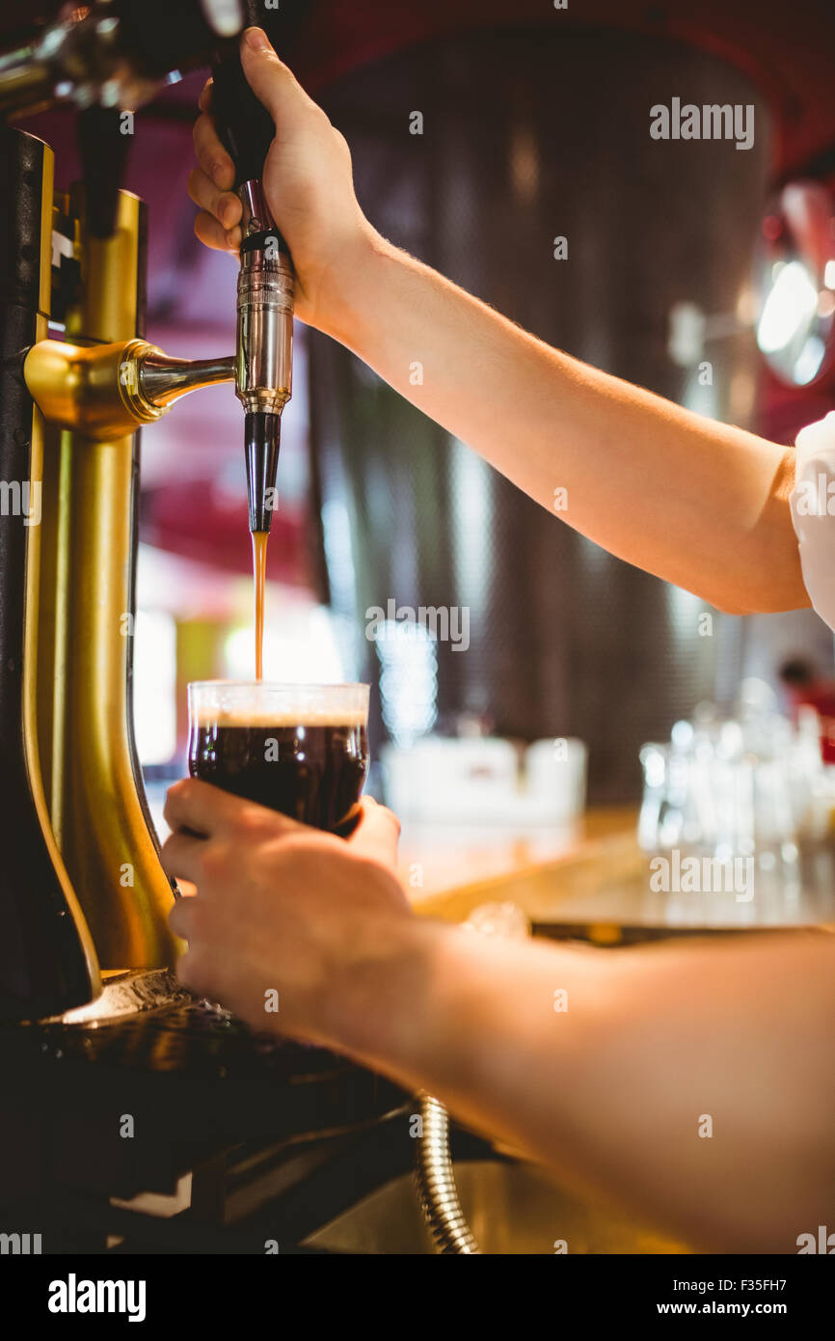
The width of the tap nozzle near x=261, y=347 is 2.5 centimeters.
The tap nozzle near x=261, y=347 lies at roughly 69.5 centimeters from the camera.
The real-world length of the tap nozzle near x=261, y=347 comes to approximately 16.1 centimeters.
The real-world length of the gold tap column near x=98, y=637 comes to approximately 38.0 centimeters.
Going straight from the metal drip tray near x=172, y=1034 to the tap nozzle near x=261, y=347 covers 31.0 centimeters.
